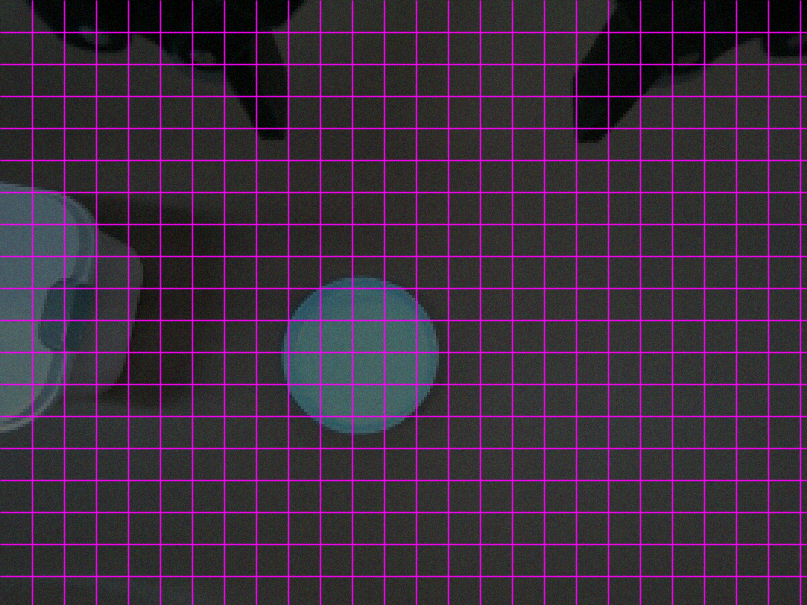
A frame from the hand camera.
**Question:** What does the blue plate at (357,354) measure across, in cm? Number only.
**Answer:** 18.7

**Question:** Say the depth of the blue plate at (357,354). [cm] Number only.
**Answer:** 59.4

